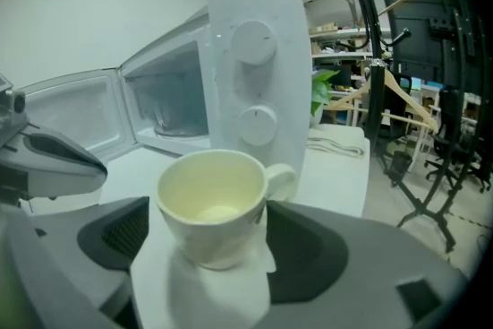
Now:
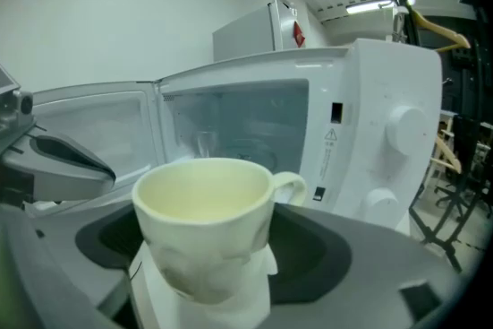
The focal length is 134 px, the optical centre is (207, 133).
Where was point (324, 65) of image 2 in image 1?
[205, 26]
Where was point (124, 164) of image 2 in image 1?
[96, 137]
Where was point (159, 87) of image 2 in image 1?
[121, 71]
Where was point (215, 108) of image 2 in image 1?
[178, 88]
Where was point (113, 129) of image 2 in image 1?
[86, 108]
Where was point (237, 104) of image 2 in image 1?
[197, 81]
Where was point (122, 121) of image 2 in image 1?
[93, 101]
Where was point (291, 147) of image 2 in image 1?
hidden
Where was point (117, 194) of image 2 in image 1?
hidden
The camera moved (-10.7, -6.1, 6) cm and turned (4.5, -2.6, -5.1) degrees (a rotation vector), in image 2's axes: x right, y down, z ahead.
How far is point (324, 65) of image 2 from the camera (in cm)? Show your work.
In image 1: (205, 26)
Lens distortion: too large to triangulate
Depth by eye ≈ 10.7 cm
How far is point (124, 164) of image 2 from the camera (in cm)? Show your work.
In image 1: (96, 137)
Lens distortion: too large to triangulate
Depth by eye ≈ 26.4 cm
